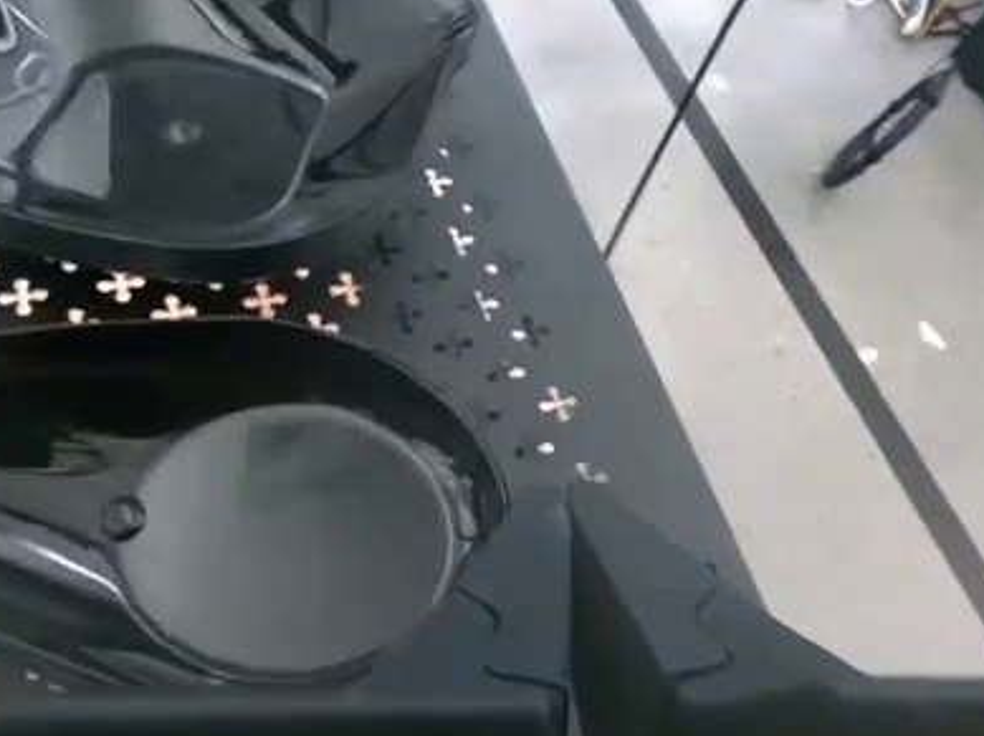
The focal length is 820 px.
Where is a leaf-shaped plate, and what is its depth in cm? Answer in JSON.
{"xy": [165, 512], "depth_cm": 12.5}
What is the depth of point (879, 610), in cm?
123.8
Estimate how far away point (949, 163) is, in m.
1.830
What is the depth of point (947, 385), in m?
1.492
